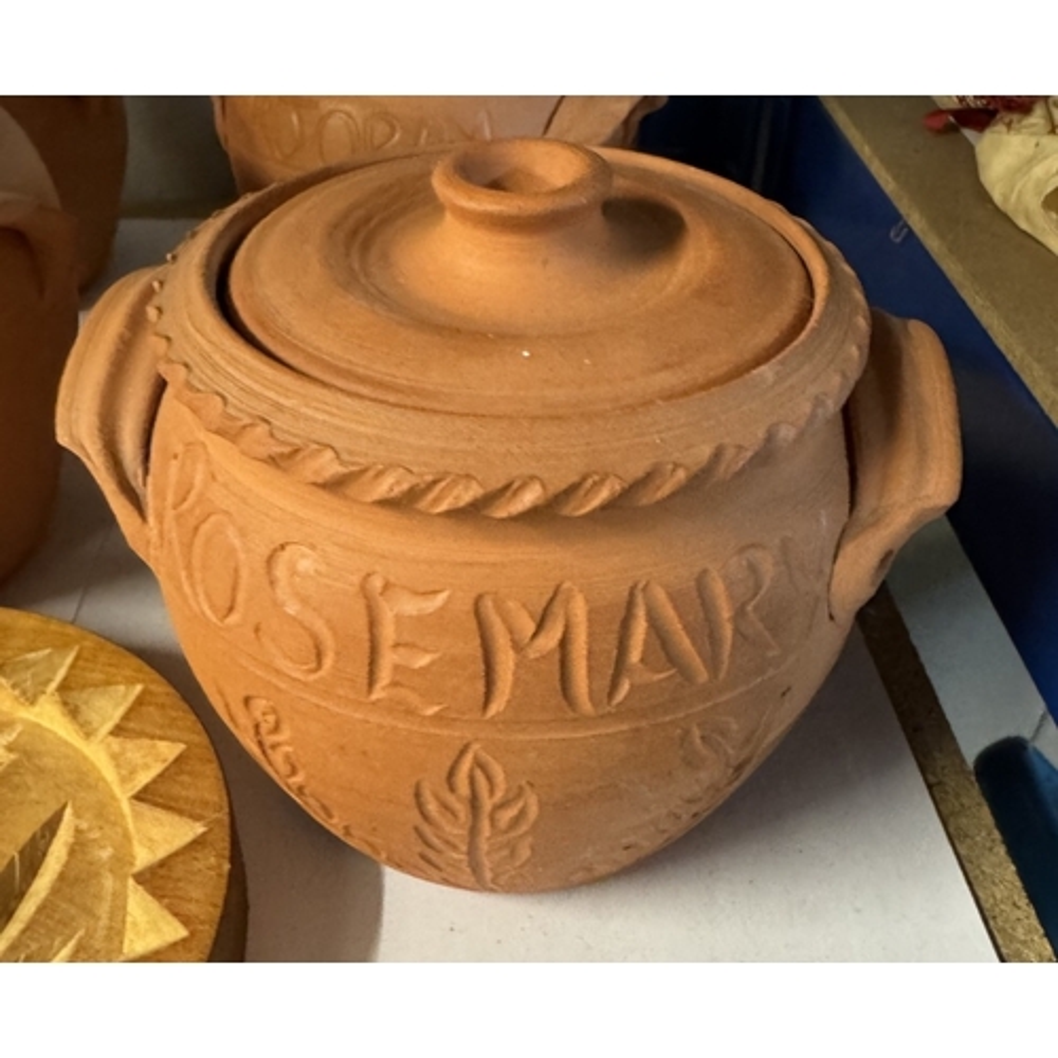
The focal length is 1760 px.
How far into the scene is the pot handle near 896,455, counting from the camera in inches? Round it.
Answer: Approximately 13 in.
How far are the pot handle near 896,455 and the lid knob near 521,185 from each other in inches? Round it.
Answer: Approximately 4 in.
